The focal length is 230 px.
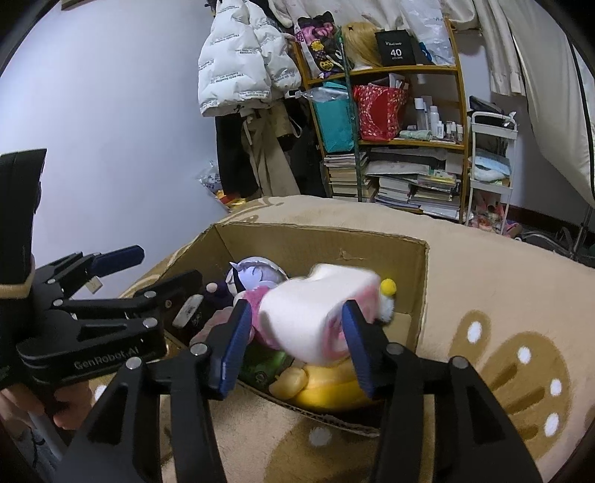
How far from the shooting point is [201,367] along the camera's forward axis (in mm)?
67

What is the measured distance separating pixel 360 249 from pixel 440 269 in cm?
16.3

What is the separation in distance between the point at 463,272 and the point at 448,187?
0.759 m

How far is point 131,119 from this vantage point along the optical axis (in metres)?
0.793

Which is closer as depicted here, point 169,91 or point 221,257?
point 221,257

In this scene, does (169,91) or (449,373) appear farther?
(169,91)

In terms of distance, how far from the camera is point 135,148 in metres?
0.864

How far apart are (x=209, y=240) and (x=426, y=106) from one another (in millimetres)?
1011

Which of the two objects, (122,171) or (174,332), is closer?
(174,332)

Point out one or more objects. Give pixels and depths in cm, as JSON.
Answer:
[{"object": "pink-and-white plush", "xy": [316, 308], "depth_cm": 11.5}]

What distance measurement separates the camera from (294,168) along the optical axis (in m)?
1.166

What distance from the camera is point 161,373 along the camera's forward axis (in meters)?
0.063

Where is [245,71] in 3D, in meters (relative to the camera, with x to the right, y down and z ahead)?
(-0.192, -0.663, 0.665)

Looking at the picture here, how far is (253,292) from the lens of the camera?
19.6cm

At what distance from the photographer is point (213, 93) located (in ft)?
2.251

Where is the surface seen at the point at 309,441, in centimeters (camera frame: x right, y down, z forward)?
(1.2, 17.8, 15.3)

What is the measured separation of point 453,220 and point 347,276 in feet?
3.254

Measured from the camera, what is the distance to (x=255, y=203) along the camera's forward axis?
0.630 metres
